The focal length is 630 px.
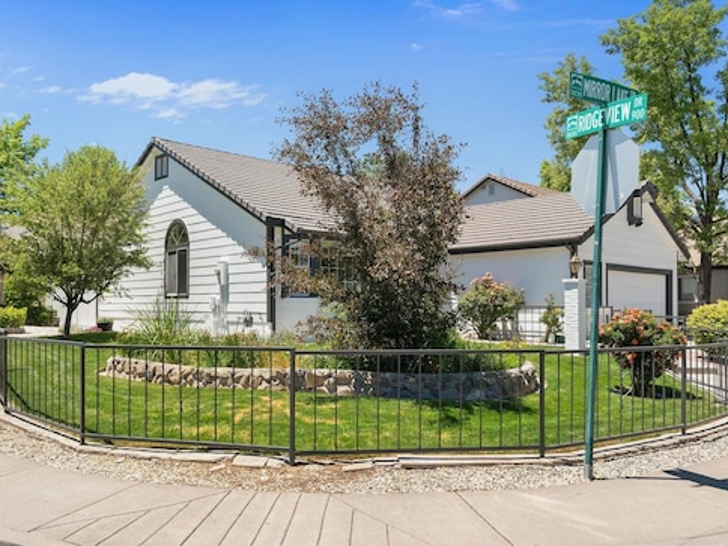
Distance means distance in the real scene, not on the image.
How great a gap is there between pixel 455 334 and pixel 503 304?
5.40m

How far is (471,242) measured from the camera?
70.0ft

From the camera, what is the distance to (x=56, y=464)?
6391 millimetres

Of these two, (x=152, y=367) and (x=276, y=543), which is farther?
(x=152, y=367)

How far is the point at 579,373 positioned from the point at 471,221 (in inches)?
466

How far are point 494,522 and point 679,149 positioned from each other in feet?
83.7

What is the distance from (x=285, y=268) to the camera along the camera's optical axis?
35.1 ft

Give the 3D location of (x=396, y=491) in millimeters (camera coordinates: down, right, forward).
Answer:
(1950, 289, 5642)

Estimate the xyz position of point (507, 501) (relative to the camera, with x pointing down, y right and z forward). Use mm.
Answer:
(1931, 1214, 5329)

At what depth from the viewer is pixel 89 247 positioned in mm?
16598

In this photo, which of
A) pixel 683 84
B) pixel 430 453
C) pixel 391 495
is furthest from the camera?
pixel 683 84

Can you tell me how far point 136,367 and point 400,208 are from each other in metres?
5.43

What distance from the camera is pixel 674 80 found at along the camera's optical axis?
26049 millimetres

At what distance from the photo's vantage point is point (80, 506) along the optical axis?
515 cm

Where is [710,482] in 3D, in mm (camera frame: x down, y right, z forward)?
(1978, 3282, 5967)

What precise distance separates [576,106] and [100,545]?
3144 centimetres

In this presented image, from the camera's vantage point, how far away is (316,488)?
18.7ft

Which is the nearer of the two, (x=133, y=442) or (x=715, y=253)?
(x=133, y=442)

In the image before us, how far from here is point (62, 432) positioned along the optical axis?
7480 millimetres

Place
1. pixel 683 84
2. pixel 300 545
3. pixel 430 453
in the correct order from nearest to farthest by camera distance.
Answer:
pixel 300 545, pixel 430 453, pixel 683 84

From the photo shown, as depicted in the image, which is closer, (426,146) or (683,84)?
(426,146)

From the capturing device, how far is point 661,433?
7.84 metres

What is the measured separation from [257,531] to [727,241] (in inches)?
1118
